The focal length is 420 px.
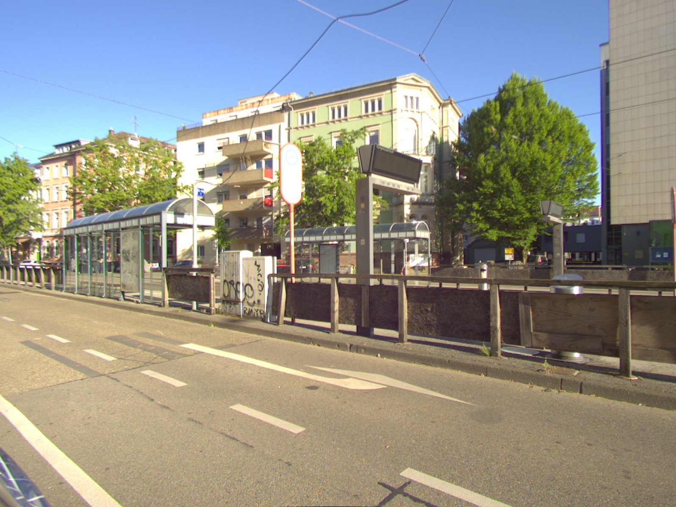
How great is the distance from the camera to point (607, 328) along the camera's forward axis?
15.6 ft

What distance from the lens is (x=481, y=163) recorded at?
98.5 ft

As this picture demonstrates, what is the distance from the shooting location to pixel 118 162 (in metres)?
43.8

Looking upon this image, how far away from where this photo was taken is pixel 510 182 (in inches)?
1110

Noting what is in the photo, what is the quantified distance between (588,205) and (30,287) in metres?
37.4

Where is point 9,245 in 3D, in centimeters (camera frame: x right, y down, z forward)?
(-4320, -102, 5515)

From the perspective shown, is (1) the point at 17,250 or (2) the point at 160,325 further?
(1) the point at 17,250

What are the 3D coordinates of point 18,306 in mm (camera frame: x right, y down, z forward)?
(-10233, 1656, 13458)

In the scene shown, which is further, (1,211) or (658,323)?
(1,211)

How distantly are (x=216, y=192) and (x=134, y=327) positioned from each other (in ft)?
124

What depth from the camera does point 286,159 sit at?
27.1 feet

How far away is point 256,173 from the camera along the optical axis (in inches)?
1598

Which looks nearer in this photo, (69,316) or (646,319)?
(646,319)

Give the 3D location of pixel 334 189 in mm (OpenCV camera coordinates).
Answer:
(-261, -4441, 30351)

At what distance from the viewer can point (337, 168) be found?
1282 inches

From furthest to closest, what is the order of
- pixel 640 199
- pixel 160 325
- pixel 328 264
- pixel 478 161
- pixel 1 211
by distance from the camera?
pixel 1 211, pixel 640 199, pixel 478 161, pixel 328 264, pixel 160 325

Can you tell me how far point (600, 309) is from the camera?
4.80m

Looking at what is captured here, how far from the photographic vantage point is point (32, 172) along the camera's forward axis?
192 feet

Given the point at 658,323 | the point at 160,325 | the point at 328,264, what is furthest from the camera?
the point at 328,264

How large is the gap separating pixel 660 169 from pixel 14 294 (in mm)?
41340

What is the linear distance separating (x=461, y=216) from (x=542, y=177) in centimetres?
589

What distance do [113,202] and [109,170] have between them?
4.81 m

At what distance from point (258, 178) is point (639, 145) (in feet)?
105
